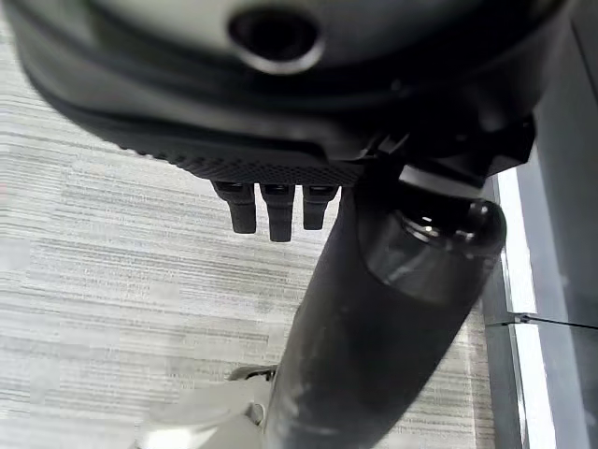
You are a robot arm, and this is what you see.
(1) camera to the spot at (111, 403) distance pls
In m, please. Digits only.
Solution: 0.490
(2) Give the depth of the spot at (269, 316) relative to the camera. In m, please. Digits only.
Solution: 0.578
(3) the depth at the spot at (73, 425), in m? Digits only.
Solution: 0.471
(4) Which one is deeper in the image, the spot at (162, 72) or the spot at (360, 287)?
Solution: spot at (360, 287)
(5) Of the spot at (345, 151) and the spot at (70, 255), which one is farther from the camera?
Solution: spot at (70, 255)
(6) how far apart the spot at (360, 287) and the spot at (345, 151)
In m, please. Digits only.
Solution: 0.051
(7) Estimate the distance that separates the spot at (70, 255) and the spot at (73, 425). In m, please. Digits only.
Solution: 0.300
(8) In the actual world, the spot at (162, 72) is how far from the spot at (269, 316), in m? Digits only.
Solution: 0.562
